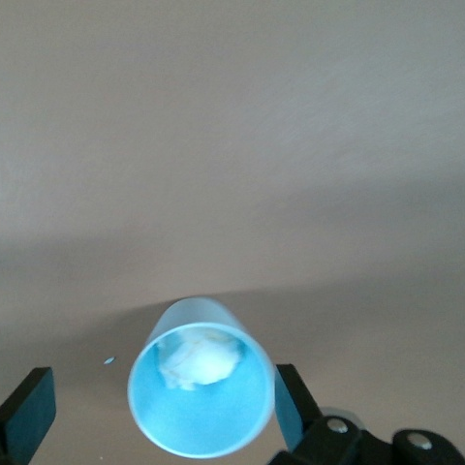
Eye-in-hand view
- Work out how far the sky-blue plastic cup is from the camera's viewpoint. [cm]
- Approx. 24.7 cm
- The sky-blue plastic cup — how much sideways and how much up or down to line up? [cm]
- 2.2 cm right, 7.4 cm down
